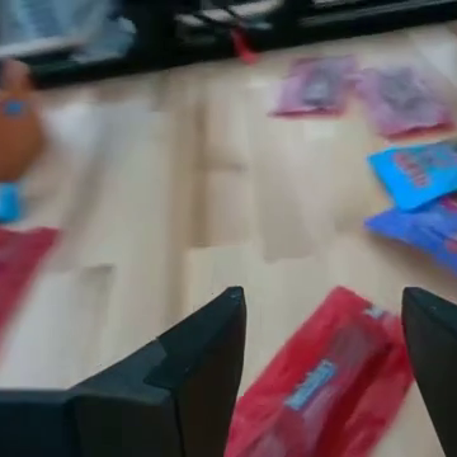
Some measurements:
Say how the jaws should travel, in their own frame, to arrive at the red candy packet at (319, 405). right 0.002 metres, down 0.065 metres, forward 0.034 metres
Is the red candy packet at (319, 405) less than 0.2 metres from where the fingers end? yes
